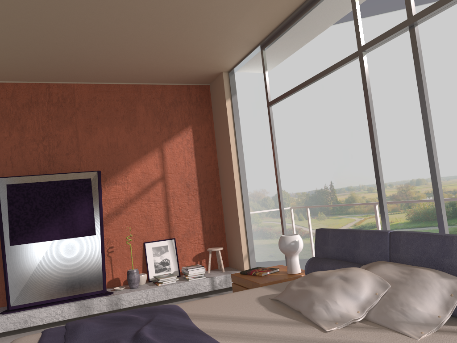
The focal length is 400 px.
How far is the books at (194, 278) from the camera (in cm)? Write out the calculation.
Opposite edges: (185, 279), (205, 277)
Physical size ~ 27.9 cm
Size in the image = sqrt((205 - 185)**2 + (279 - 277)**2) = 20 px
Depth = focal length * physical size / size in the image = 400 * 27.9 / 20 = 558.0 cm
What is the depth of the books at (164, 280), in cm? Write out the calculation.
Opposite edges: (154, 282), (177, 278)
Physical size ~ 31.6 cm
Size in the image = sqrt((177 - 154)**2 + (282 - 278)**2) = 23 px
Depth = focal length * physical size / size in the image = 400 * 31.6 / 23 = 549.6 cm
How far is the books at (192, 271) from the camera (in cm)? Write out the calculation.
Opposite edges: (181, 271), (205, 269)
Physical size ~ 33.1 cm
Size in the image = sqrt((205 - 181)**2 + (271 - 269)**2) = 24 px
Depth = focal length * physical size / size in the image = 400 * 33.1 / 24 = 551.7 cm
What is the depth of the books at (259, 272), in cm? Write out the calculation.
Opposite edges: (241, 271), (278, 271)
Physical size ~ 35.6 cm
Size in the image = 278 - 241 = 37 px
Depth = focal length * physical size / size in the image = 400 * 35.6 / 37 = 384.9 cm
